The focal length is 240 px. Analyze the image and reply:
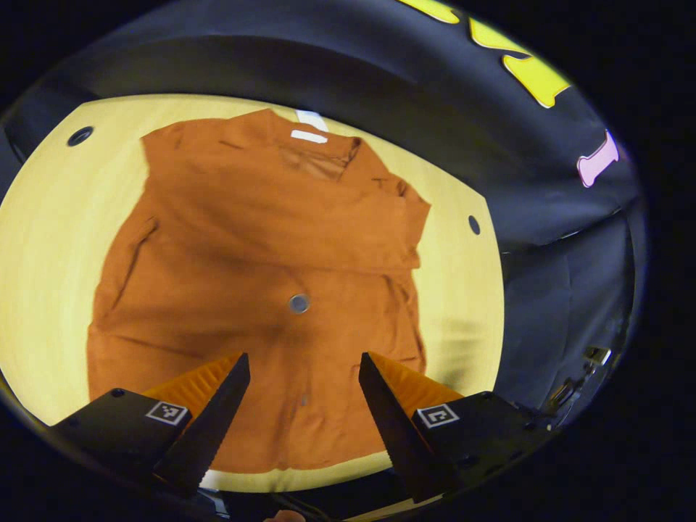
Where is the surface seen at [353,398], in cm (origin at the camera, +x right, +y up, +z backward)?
(1.4, -19.5, -24.5)

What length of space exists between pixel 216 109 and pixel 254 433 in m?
0.54

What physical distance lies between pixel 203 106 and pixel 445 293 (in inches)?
22.40

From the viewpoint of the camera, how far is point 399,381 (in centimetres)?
10.2

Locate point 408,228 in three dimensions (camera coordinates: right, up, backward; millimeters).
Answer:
(102, 62, -375)

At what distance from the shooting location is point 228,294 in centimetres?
21.9

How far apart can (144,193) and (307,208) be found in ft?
0.71

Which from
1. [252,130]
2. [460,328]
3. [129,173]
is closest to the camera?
[129,173]

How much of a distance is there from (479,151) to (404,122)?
0.19m

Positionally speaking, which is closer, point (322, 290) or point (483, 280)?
point (322, 290)

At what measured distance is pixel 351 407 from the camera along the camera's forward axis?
0.24 m

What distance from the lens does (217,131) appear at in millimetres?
254

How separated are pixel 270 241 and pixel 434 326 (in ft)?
0.97

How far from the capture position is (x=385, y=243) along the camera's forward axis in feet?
1.13

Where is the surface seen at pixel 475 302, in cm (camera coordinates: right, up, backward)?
(27.3, -9.6, -43.2)

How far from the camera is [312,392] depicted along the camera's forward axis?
0.733 feet

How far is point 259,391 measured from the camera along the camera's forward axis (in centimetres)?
19.7

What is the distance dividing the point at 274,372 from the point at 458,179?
624 mm

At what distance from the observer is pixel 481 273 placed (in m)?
0.47

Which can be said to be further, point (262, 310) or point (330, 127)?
point (330, 127)

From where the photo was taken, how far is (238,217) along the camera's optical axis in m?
0.25

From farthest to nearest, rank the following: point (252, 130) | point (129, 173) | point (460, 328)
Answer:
point (460, 328), point (252, 130), point (129, 173)
